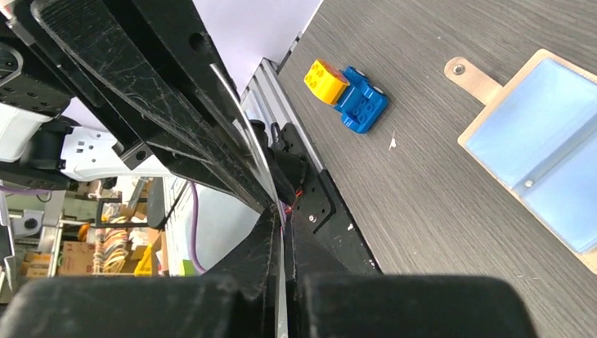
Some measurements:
[request] Is the spot at (141, 120) further back in the scene than the spot at (17, 9)?
[reply] Yes
[request] quick q: the spot at (97, 238) under 2 metres from the cam?
[reply] No
[request] Work out how far the spot at (169, 213) is from the camera's viewpoint. Round it.
[reply] Around 1.04 metres
